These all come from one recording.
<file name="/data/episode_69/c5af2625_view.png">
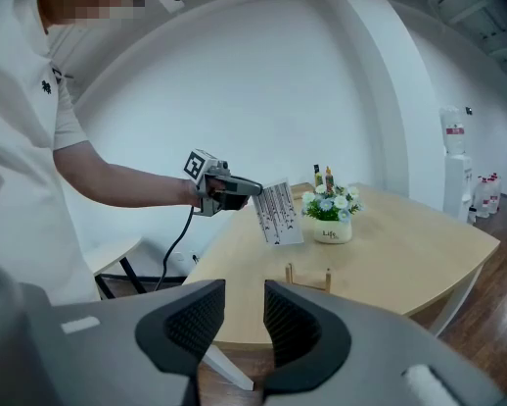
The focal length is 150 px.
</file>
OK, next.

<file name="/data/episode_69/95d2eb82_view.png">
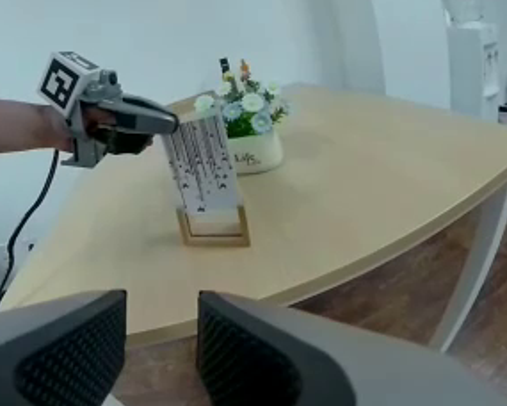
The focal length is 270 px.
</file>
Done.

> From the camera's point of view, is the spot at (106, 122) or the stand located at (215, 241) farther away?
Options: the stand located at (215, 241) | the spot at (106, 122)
the stand located at (215, 241)
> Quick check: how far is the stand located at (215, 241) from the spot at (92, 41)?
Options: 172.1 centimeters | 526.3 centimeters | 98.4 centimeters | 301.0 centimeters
98.4 centimeters
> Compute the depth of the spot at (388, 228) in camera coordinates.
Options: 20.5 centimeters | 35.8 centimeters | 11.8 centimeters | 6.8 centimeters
35.8 centimeters
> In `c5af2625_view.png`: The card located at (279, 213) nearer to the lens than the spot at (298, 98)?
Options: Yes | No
Yes
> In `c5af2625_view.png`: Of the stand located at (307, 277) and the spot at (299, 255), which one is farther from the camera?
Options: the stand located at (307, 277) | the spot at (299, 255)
the spot at (299, 255)
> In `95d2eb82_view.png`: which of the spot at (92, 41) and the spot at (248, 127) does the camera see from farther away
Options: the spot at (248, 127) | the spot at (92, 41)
the spot at (92, 41)
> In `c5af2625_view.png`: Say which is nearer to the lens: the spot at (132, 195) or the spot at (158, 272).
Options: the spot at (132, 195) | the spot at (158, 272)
the spot at (132, 195)
